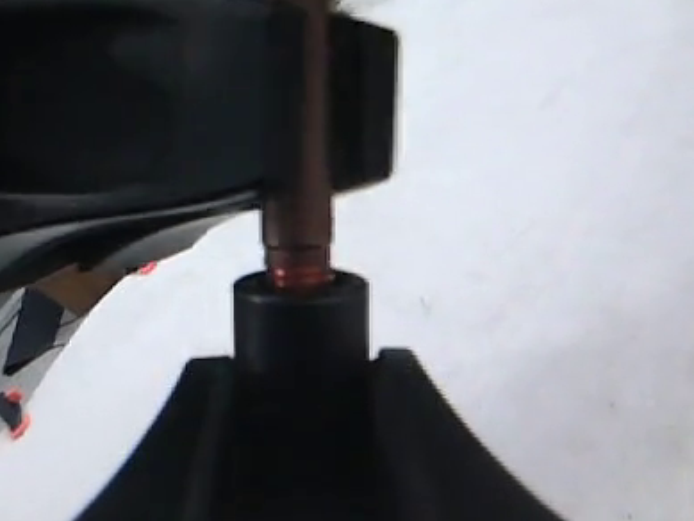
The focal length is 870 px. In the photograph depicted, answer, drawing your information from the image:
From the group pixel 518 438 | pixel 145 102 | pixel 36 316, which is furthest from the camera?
pixel 36 316

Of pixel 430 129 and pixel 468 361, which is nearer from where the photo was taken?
pixel 468 361

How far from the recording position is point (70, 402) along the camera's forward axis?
0.624 metres

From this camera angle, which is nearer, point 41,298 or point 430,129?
point 430,129

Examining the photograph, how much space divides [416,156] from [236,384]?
1.478 ft

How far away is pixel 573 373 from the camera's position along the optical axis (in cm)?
37.5

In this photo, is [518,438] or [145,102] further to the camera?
[518,438]

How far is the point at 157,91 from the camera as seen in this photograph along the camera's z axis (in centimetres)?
11.0

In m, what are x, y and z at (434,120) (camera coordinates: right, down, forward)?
(0.057, -0.091, 0.567)

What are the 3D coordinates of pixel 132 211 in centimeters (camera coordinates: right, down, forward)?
(-2.9, -0.6, 11.5)

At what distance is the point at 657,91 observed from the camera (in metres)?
0.453

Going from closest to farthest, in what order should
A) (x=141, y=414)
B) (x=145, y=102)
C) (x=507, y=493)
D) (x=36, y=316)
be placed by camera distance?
(x=507, y=493), (x=145, y=102), (x=141, y=414), (x=36, y=316)

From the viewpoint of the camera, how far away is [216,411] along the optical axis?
0.110 metres

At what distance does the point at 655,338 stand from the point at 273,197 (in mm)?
288

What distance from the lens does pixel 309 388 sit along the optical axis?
0.109 meters

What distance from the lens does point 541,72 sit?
0.526 meters

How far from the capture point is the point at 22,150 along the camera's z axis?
119mm

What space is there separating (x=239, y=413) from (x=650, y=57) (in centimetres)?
42.2

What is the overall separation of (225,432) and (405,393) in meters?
0.023

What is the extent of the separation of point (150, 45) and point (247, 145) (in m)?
0.019

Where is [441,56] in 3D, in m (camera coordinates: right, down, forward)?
(0.067, -0.145, 0.613)

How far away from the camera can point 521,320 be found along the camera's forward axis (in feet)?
1.348
